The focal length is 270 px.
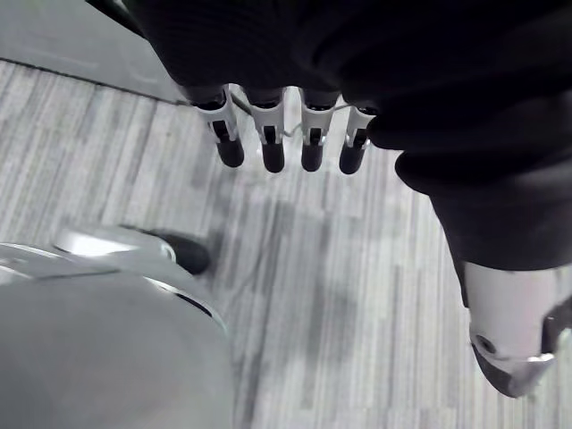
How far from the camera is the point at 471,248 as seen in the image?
7.2 centimetres

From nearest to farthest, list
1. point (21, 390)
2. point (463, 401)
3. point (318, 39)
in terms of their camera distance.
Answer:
point (318, 39) < point (21, 390) < point (463, 401)

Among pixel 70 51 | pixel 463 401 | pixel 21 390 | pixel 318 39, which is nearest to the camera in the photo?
pixel 318 39

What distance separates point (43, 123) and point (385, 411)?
1014 millimetres

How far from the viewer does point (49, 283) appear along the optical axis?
0.174 m

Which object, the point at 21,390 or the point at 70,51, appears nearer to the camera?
the point at 21,390

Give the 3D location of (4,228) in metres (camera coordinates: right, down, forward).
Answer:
(-0.544, 0.012, 0.498)

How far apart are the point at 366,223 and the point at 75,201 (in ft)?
2.174

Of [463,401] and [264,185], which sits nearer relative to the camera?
[264,185]

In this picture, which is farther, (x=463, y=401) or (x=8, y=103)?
(x=463, y=401)

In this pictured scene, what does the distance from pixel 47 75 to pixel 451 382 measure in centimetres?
123.0

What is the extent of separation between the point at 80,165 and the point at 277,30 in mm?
655

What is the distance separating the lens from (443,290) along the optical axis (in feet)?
2.610

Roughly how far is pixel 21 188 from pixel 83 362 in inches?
22.55

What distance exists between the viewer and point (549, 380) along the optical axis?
853 mm

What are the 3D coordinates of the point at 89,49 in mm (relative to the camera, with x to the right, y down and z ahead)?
(-382, -320, 498)

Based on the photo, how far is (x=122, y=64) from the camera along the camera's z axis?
54.4cm

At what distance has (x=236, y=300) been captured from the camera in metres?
0.603

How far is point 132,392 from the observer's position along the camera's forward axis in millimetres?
153

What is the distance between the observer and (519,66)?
41 mm

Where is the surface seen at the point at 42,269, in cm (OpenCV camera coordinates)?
(-18.3, 3.4, 19.4)

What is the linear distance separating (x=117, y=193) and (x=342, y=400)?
697 mm

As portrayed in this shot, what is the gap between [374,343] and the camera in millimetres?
704
